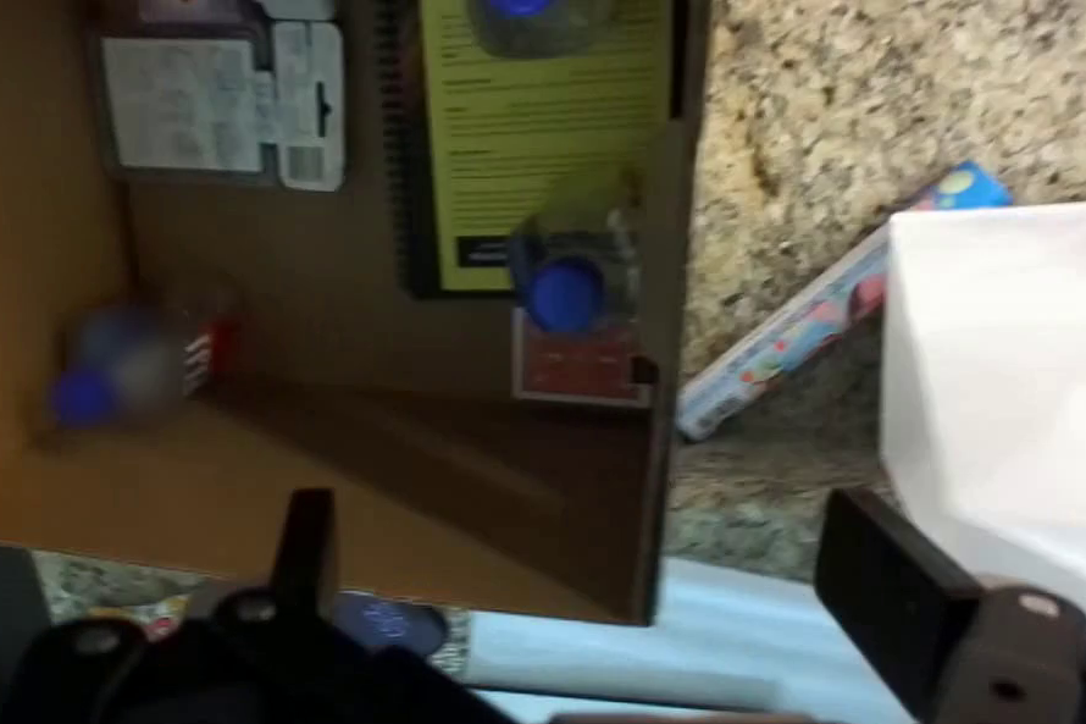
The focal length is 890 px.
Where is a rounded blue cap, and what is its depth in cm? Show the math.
Pixel: (566, 282)
Edge pixels: (525, 296), (603, 296)
Size in the image = 603 − 525 = 78 px
Real size ≈ 3.2 cm
Distance = focal length × real size ÷ size in the image = 890 × 3.2 ÷ 78 = 36.5 cm
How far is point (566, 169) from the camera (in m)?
0.52
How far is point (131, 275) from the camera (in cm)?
65.9
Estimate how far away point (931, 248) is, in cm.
46.7
